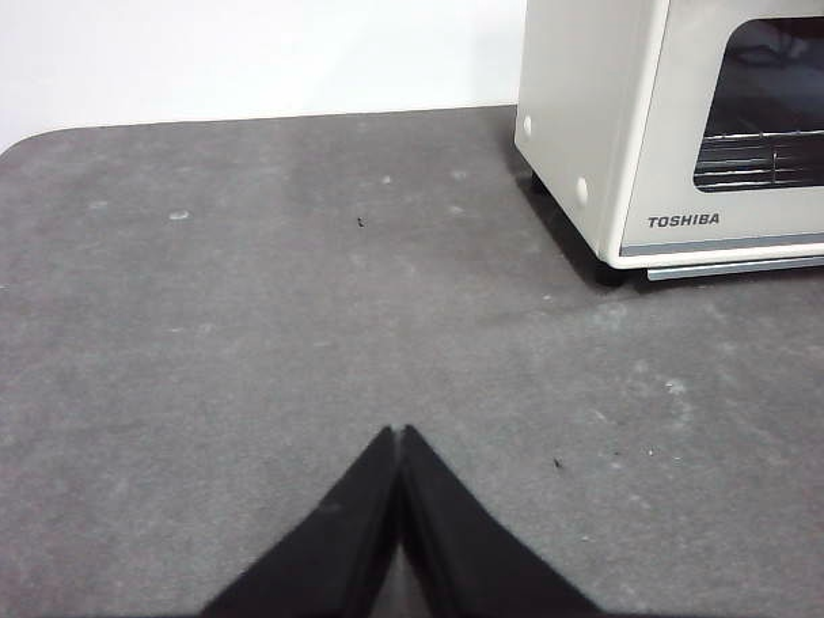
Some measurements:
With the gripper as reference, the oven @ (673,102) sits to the right.
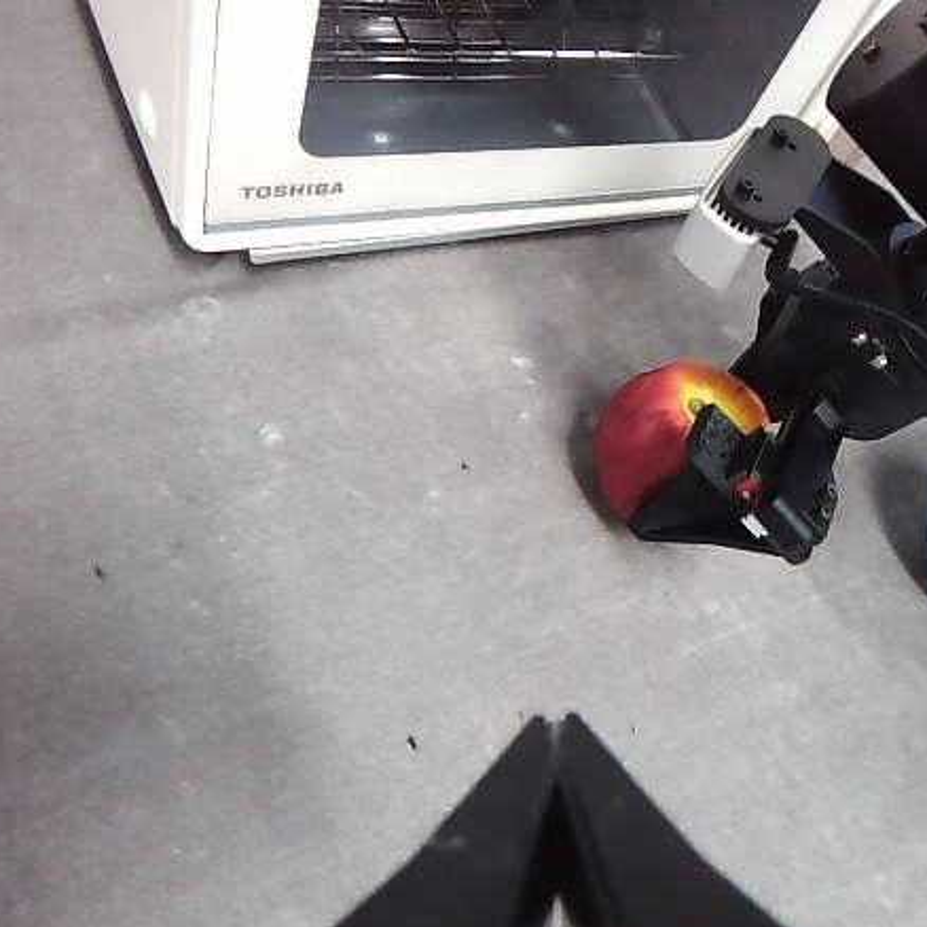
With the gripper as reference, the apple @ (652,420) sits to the right.
